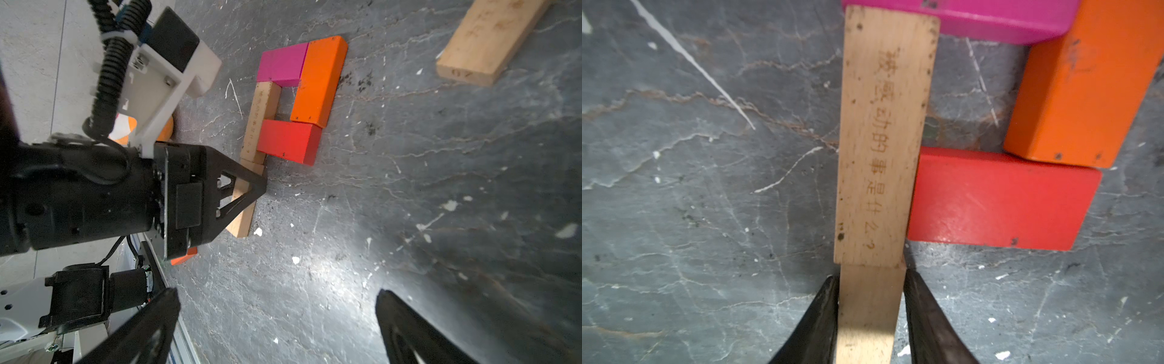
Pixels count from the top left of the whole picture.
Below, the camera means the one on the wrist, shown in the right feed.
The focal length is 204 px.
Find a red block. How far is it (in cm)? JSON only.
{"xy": [998, 199], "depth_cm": 6.6}
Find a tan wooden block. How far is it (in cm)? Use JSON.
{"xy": [870, 311], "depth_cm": 8.1}
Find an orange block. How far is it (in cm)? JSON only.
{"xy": [1085, 85], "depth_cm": 5.6}
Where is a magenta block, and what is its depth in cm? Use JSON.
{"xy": [975, 18], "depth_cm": 5.1}
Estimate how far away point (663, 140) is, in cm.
7.3
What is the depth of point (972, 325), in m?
0.104
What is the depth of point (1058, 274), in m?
0.095
